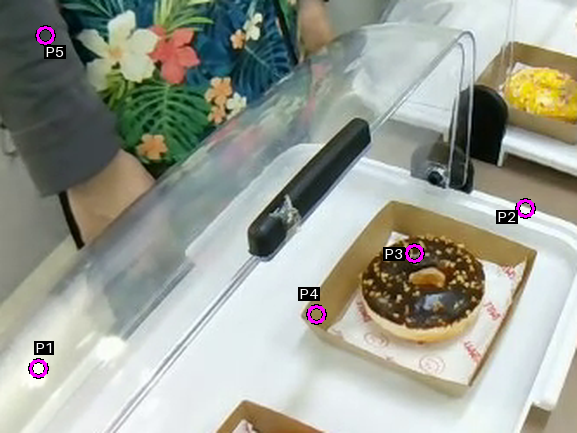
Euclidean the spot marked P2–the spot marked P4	21 cm
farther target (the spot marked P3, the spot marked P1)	The spot marked P3
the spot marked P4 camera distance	45 cm
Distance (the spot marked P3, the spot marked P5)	34 cm
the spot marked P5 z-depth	46 cm
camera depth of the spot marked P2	51 cm
